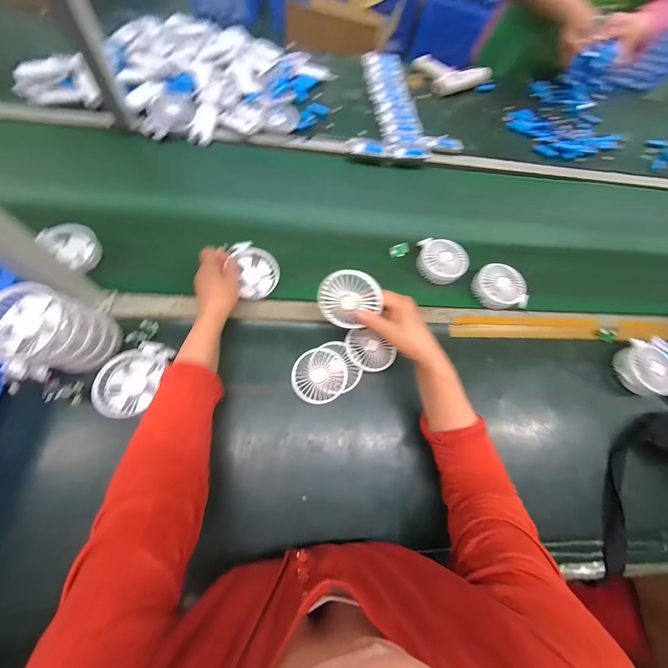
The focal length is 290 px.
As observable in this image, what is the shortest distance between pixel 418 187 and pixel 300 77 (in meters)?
0.410

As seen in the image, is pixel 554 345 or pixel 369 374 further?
pixel 554 345

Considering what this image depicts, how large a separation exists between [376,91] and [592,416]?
89.3cm

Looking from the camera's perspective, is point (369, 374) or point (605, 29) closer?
point (369, 374)

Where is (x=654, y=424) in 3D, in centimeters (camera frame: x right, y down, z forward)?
(55.3, 15.6, 50.1)

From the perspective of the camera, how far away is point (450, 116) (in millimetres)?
776

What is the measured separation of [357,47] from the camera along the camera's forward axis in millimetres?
945

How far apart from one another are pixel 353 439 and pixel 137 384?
0.329m

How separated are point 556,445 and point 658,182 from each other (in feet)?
3.238

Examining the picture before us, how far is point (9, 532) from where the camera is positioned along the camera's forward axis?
0.394 m

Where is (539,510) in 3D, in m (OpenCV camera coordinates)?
(0.319, 0.274, 0.452)

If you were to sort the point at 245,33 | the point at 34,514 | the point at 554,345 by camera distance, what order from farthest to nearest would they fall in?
the point at 245,33 > the point at 554,345 > the point at 34,514

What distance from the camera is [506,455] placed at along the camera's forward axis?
0.489 meters

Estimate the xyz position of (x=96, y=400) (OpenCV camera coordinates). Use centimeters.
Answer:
(-31.7, 8.9, 38.7)

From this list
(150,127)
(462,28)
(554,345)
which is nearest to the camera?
(554,345)

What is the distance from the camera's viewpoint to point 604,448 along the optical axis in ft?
1.614

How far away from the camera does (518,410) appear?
0.513 metres

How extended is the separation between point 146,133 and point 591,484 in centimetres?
106.6

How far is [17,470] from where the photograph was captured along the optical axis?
40.9 centimetres

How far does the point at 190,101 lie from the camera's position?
0.651 meters

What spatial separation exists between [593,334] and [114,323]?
841 mm

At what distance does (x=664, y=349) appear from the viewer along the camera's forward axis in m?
0.552

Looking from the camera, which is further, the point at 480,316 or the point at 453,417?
the point at 480,316
